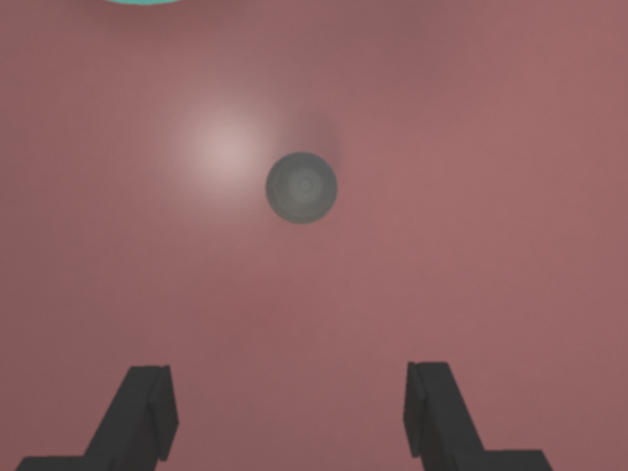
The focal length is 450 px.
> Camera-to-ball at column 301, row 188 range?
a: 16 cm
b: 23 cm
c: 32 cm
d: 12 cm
b: 23 cm
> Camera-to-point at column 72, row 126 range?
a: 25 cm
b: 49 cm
a: 25 cm
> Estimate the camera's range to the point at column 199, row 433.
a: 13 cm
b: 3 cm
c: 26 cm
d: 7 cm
c: 26 cm
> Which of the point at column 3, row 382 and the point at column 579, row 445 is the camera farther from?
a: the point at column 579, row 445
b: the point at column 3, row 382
a: the point at column 579, row 445
